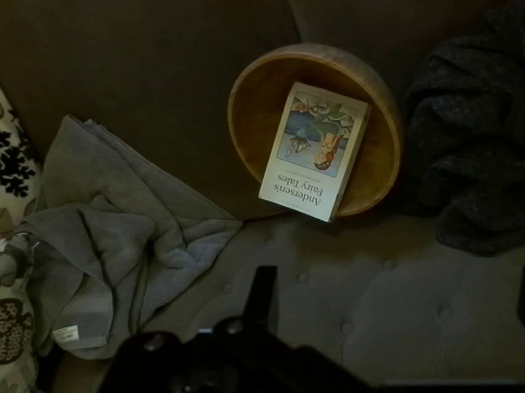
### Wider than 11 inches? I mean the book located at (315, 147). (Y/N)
N

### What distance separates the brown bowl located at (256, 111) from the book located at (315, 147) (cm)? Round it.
Around 11 centimetres

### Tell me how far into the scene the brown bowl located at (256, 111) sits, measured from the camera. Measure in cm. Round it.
Around 72 centimetres

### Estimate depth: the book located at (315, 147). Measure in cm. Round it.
Around 71 centimetres

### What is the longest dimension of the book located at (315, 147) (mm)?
Around 191 millimetres

